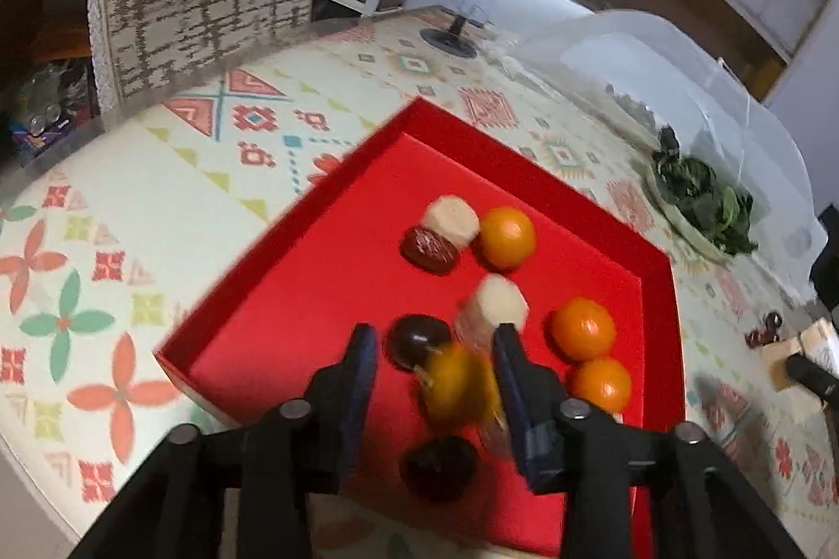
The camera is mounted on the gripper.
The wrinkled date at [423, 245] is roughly 2.0 centimeters across.
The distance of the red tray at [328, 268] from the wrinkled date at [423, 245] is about 4.9 centimeters.
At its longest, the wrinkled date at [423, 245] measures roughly 3.1 centimeters.
